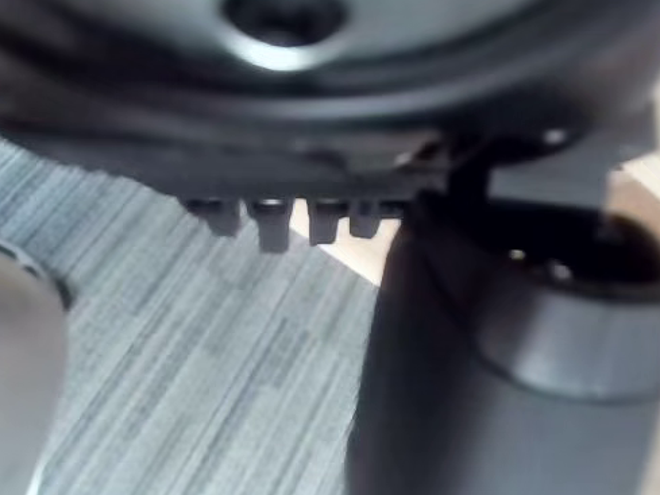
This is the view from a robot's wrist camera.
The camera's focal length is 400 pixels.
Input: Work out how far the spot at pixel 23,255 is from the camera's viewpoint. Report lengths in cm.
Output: about 49 cm
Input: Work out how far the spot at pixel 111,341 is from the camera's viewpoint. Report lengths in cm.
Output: about 51 cm
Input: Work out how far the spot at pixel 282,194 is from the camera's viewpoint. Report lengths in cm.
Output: about 8 cm
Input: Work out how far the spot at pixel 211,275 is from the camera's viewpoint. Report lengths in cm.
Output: about 57 cm
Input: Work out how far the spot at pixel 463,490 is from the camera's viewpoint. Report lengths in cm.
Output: about 5 cm
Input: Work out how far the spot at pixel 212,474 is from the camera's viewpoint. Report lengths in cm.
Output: about 52 cm
